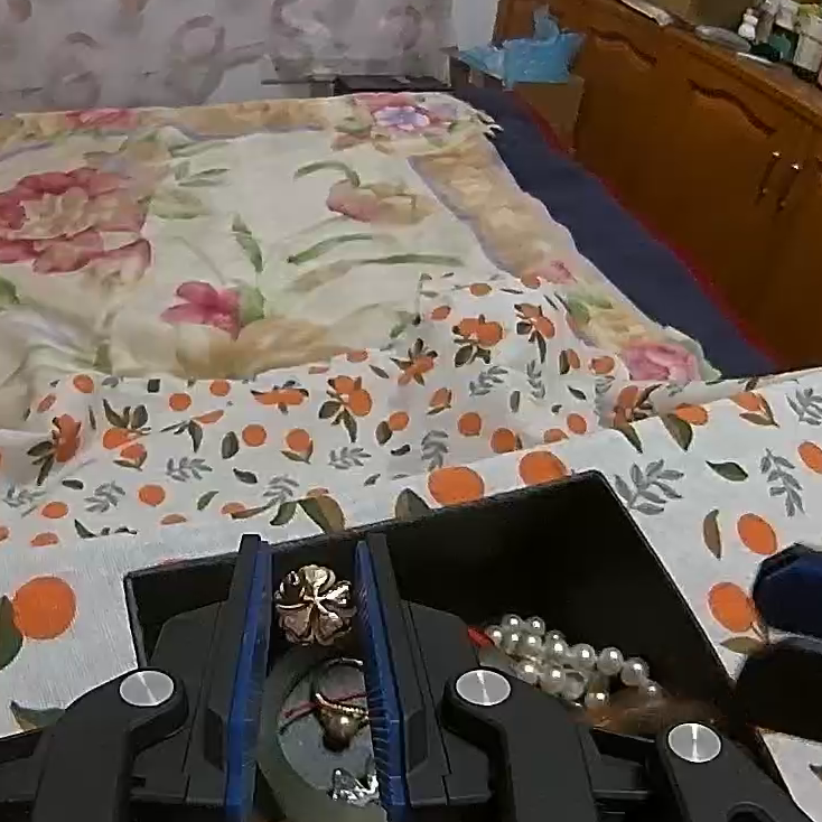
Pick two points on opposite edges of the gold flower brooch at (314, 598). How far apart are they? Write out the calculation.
True size ~ 1.6 cm
Edge pixels: (314, 564), (314, 644)
Apparent size = 644 - 564 = 80 px
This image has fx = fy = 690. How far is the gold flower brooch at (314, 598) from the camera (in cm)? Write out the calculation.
Distance = focal length * true size / apparent size = 690 * 1.6 / 80 = 13.8 cm
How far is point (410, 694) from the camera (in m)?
0.08
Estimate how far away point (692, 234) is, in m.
1.42
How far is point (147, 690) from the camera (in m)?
0.08
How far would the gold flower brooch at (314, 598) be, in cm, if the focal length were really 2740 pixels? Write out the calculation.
Distance = focal length * true size / apparent size = 2740 * 1.6 / 80 = 54.8 cm
